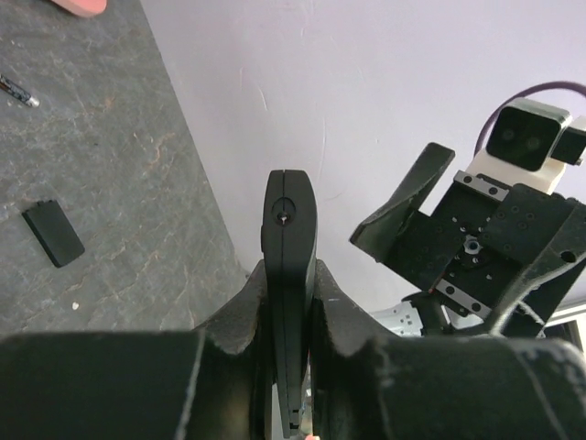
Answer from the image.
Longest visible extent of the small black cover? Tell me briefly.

Approximately 5.9 cm.

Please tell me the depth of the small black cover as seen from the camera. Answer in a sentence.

The depth is 31.9 cm.

